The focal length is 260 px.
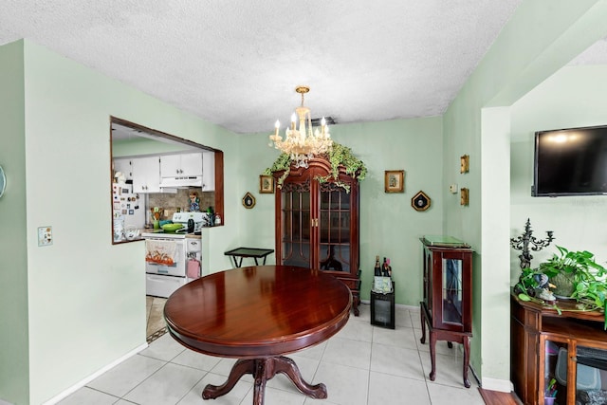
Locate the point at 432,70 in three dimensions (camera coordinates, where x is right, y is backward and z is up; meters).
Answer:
(1.03, -2.05, 1.05)

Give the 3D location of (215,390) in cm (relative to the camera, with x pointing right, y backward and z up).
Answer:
(-62, -181, -132)

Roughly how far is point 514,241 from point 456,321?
31.5 inches

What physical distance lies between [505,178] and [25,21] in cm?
319

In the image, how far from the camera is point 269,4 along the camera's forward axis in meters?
1.35

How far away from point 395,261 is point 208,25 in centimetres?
312

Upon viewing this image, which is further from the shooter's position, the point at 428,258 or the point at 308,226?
the point at 308,226

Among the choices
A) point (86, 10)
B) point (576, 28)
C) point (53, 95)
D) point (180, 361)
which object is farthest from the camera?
point (180, 361)

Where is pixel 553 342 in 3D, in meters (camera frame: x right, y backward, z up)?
(1.66, -1.72, -0.93)

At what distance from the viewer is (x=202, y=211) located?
4.51 meters

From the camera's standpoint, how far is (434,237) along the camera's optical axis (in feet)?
7.98

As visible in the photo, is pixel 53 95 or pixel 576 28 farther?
pixel 53 95

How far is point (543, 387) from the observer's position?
167 cm

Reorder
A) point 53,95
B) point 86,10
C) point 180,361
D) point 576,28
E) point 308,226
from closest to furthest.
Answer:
point 576,28, point 86,10, point 53,95, point 180,361, point 308,226

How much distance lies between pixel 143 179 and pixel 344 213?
3415 mm

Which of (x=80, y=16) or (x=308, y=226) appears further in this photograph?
(x=308, y=226)

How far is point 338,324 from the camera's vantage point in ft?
4.41

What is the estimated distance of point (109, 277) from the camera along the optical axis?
2.15 metres

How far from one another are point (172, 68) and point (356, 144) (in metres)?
2.27

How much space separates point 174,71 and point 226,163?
1.72 metres

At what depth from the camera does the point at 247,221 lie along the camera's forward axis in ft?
13.0

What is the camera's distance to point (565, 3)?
106 cm

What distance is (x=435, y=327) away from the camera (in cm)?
206
